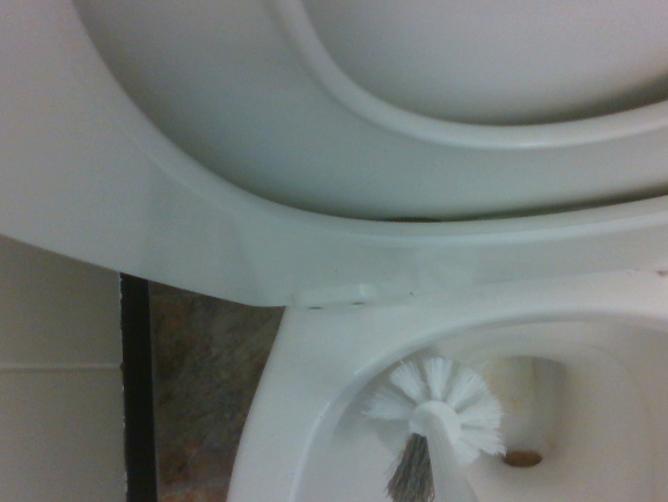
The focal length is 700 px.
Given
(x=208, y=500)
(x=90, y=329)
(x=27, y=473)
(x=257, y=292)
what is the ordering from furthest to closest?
(x=208, y=500), (x=90, y=329), (x=27, y=473), (x=257, y=292)

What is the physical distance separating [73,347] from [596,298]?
40.2cm

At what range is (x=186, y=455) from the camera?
68.5 centimetres

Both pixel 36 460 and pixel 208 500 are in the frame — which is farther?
pixel 208 500

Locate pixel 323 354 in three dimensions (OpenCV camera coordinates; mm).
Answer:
(-5, 50, 341)

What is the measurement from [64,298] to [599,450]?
16.68 inches

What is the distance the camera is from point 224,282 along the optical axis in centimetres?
26.2

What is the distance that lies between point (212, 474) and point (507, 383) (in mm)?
299

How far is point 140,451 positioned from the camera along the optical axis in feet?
2.097

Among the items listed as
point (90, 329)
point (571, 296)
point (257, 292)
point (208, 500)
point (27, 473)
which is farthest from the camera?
point (208, 500)

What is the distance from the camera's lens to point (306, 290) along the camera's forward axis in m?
0.281

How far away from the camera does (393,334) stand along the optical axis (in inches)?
13.28

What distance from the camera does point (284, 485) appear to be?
34.5 cm

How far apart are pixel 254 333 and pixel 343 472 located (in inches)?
12.71

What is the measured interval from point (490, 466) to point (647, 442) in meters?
0.119

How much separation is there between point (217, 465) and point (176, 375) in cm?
9.6

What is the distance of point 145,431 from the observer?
0.651m

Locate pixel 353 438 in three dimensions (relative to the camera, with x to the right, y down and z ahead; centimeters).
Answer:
(1.1, 10.1, 37.8)

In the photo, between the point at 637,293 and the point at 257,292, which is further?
the point at 637,293

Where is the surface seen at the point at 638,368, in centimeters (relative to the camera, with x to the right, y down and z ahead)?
(20.5, 7.9, 47.8)

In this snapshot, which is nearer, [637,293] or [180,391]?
[637,293]

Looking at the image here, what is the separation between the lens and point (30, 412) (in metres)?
0.491

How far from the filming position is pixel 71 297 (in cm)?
56.1
